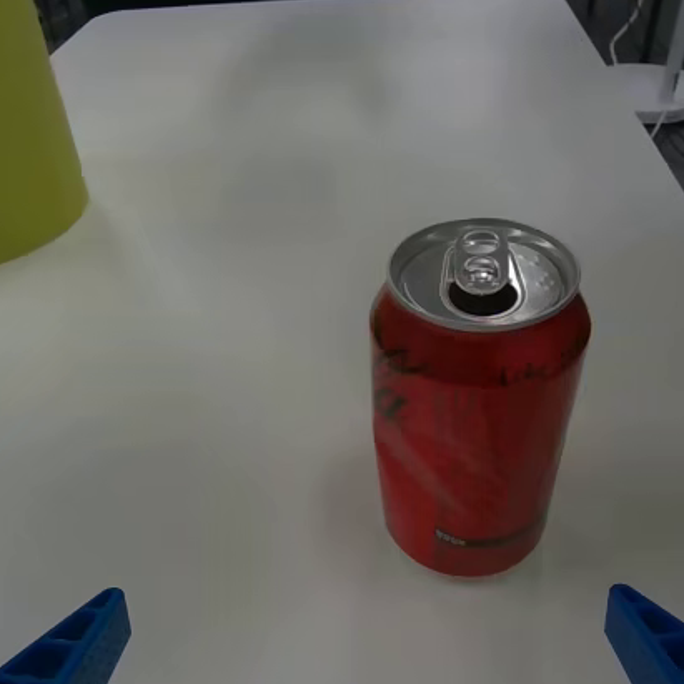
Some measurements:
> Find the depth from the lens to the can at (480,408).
18.5cm
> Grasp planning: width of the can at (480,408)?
6.3cm
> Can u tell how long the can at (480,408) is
13.0cm
